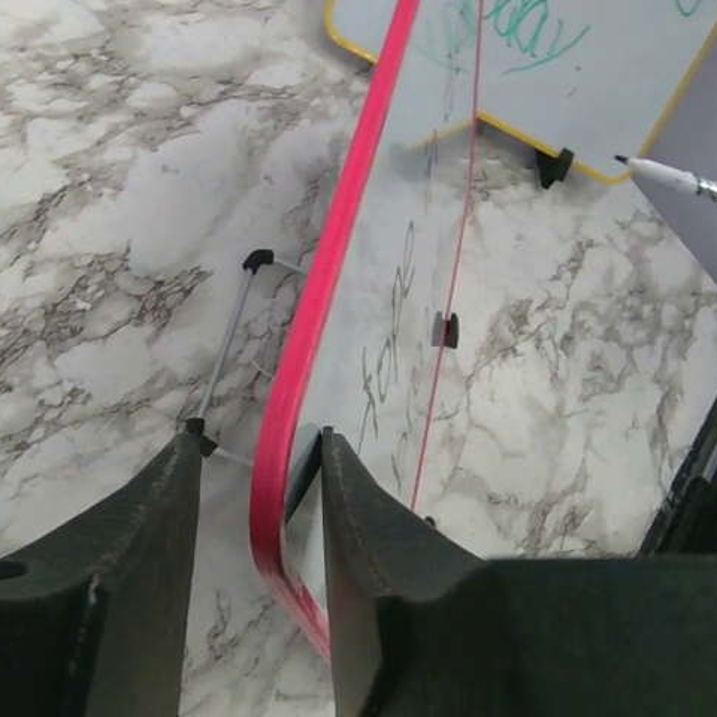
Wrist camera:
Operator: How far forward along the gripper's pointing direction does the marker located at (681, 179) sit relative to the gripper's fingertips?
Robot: Close to 21.4 cm.
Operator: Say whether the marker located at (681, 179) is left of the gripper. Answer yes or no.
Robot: No.
